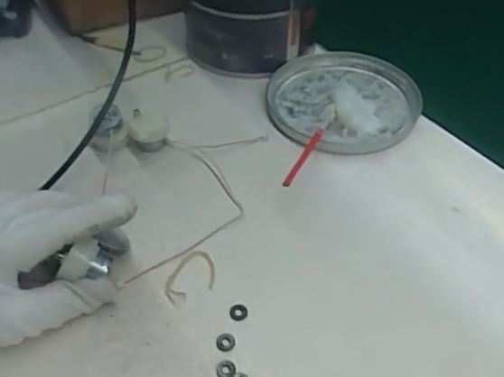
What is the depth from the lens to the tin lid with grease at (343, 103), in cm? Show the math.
Edges: (265, 102), (422, 102)
Real span across the line of sight ≈ 14.1 cm
Span in the image = 422 - 265 = 157 px
Focal length ≈ 530 px
Depth = focal length · real span / span in the image = 530 · 14.1 / 157 = 47.6 cm
